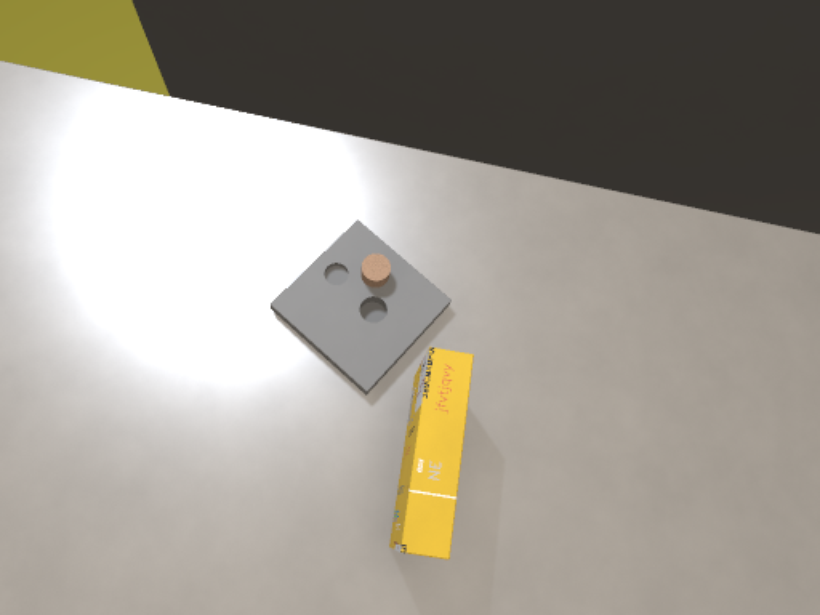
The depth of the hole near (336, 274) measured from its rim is 0.7 cm.
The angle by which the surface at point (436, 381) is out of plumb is 90 deg.
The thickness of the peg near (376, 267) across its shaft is 2.6 cm.
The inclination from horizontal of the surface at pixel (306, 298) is 0 deg.
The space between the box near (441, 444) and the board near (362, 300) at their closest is 2.0 cm.
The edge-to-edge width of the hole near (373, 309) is 2.5 cm.
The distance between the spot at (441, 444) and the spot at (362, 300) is 16.9 cm.
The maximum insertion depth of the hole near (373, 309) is 1.5 cm.
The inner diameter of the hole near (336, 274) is 2.2 cm.
